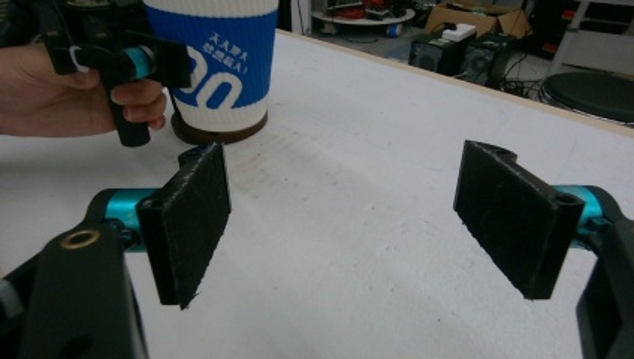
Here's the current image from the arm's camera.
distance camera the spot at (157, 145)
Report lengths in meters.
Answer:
0.338 m
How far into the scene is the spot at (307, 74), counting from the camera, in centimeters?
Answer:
48.9 cm
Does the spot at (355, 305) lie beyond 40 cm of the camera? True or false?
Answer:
false
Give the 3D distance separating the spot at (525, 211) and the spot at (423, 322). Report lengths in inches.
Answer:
5.3 in
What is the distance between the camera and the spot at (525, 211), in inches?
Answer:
3.1 in
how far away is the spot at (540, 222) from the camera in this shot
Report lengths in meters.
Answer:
0.074 m
